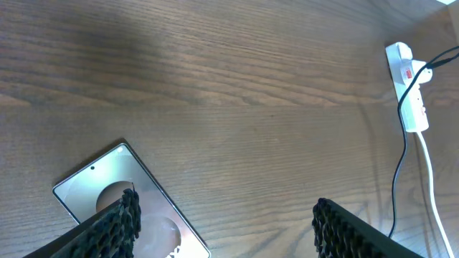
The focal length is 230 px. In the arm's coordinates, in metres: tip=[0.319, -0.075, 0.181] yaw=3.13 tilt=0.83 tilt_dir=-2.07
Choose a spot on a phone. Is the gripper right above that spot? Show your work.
Phone: at (87, 192)
Spot straight below the gripper: (154, 196)
Gap right in the picture ~ -0.064 m
Gap up in the picture ~ 0.004 m
Picture right, in the arm's axes = (cos(yaw), sin(yaw)) = (cos(3.13), sin(3.13)) = (-1.000, 0.012)
Picture up, in the arm's axes = (-sin(yaw), cos(yaw)) = (-0.012, -1.000)
Move = gap right * picture right + gap up * picture up = -0.064 * (-1.000, 0.012) + 0.004 * (-0.012, -1.000) = (0.064, -0.005) m
Target = tip + move = (0.319, -0.075) + (0.064, -0.005) = (0.383, -0.080) m
Length of the move = sqrt(0.064**2 + (-0.005)**2) = 0.064 m
Lined up (within 0.02 m)? 0.064 >= 0.02, so no
